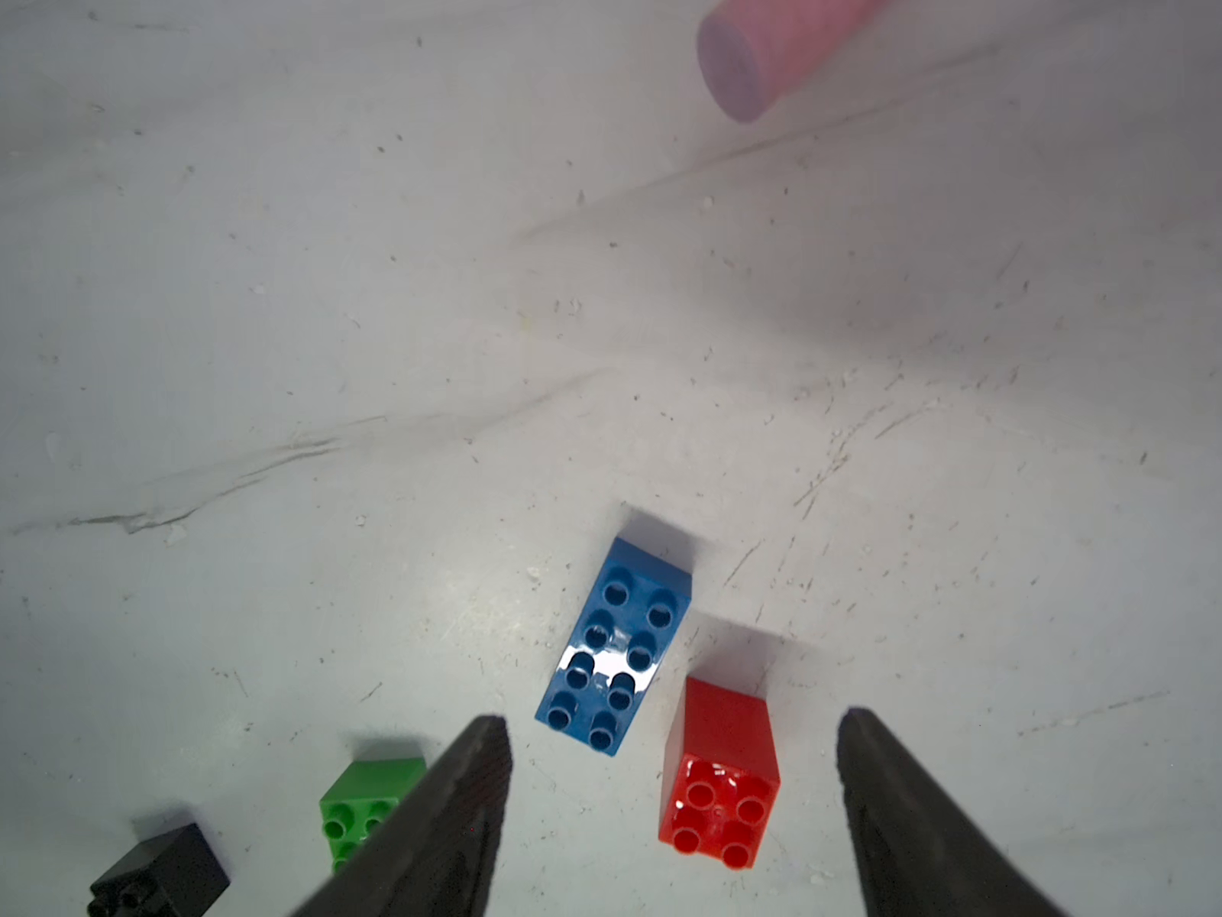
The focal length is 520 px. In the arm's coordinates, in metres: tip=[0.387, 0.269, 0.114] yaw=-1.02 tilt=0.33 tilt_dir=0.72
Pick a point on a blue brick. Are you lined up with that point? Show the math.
Blue brick: at (640, 597)
Spot straight below the gripper: (688, 558)
Error right in the picture ≈ -0.016 m
Error up in the picture ≈ -0.008 m
Picture right, in the arm's axes = (cos(yaw), sin(yaw)) = (cos(-1.02), sin(-1.02)) = (0.523, -0.852)
Picture up, in the arm's axes = (-sin(yaw), cos(yaw)) = (0.852, 0.523)
Move = error right × picture right + error up × picture up = -0.016 × (0.523, -0.852) + (-0.008) × (0.852, 0.523) = (-0.015, 0.009) m
Goal = tip + move = (0.387, 0.269) + (-0.015, 0.009) = (0.372, 0.278) m
Length of the move = √((-0.015)² + 0.009²) = 0.017 m
Lined up (within 0.02 m)? 0.017 < 0.02, so yes
